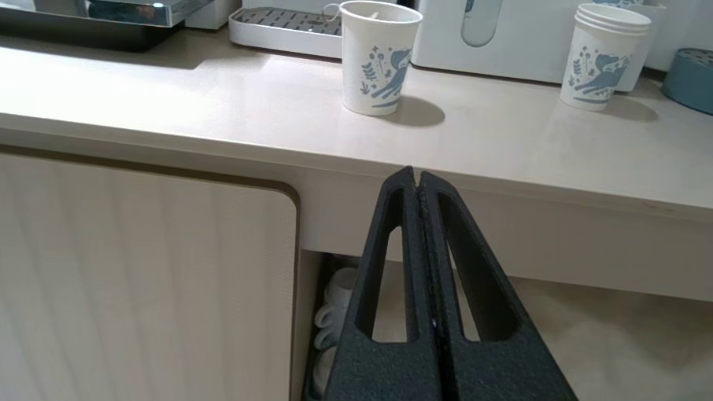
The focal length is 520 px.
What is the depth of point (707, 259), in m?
0.45
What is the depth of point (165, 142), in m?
0.41
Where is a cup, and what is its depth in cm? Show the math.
Location: (611, 28)
Edge pixels: (590, 109), (615, 7)
Size in the image = sqrt((615 - 590)^2 + (109 - 7)^2) = 105 px
Actual size: about 11.4 cm
Distance = focal length * actual size / size in the image = 520 * 11.4 / 105 = 56.5 cm
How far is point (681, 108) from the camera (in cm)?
61.8
